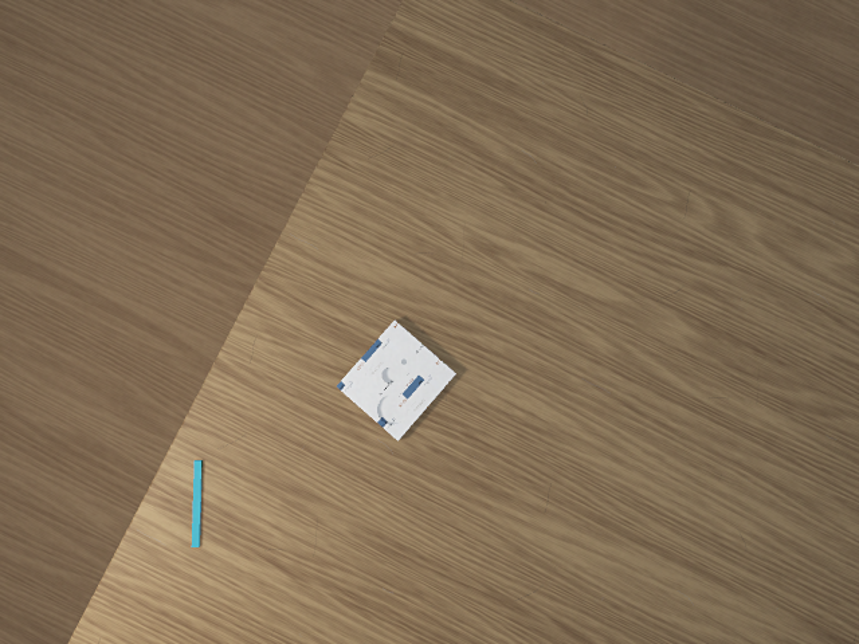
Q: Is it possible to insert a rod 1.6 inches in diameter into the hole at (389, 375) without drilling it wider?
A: no
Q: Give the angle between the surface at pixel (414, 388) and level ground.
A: roughly 0°
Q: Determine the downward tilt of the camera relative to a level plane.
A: roughly 86°
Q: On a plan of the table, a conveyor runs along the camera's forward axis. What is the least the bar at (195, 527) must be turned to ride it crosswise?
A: roughly 90°
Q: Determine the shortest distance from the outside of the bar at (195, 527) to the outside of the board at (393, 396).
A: roughly 7.1 inches
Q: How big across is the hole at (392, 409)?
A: roughly 1.4 inches
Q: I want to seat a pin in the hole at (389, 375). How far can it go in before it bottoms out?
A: roughly 0.2 inches
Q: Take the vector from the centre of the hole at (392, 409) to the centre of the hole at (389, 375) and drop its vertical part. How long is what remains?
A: roughly 1.6 inches
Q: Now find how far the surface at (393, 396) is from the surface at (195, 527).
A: roughly 10.9 inches
